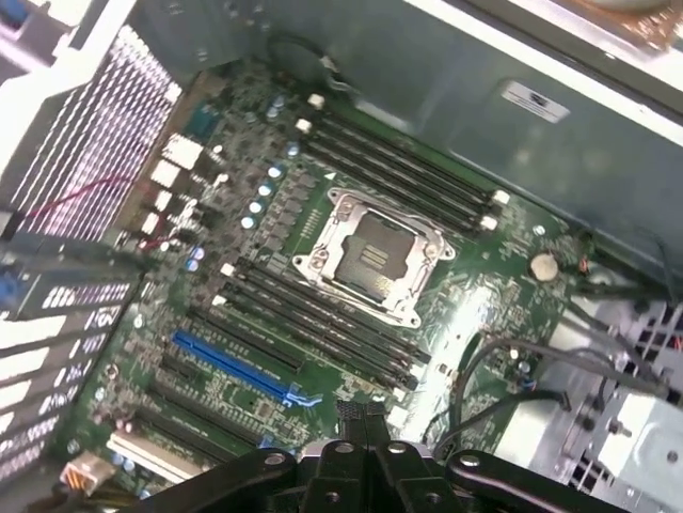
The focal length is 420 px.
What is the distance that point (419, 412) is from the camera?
30.0 centimetres

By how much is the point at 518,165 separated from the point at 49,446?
14.81 inches

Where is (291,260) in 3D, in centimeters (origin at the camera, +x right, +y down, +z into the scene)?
(-3.5, -0.1, 30.6)

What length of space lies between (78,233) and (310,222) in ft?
0.480

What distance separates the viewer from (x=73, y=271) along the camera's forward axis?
0.225m

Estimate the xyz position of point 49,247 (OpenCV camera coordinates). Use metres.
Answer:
(-0.157, -0.008, 0.224)

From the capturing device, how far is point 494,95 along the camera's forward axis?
0.696 ft

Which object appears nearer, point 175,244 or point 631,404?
point 631,404

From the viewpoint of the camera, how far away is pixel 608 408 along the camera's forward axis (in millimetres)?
235

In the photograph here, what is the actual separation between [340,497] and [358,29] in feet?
0.691

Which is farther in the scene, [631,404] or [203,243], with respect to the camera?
[203,243]

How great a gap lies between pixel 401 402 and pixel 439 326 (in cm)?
6.0

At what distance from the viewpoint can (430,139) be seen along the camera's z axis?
0.302m

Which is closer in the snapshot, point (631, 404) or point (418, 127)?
point (631, 404)

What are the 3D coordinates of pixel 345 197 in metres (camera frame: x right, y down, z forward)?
(0.003, -0.047, 0.307)

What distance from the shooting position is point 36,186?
186 millimetres

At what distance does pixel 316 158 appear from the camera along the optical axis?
0.310m

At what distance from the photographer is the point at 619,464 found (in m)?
0.223

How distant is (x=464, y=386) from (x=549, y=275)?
10.1 cm

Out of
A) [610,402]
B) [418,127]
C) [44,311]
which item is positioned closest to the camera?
[44,311]

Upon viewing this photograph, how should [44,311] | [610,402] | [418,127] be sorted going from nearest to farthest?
[44,311] → [610,402] → [418,127]

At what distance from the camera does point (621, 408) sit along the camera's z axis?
226 mm

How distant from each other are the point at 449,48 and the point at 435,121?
0.286 feet
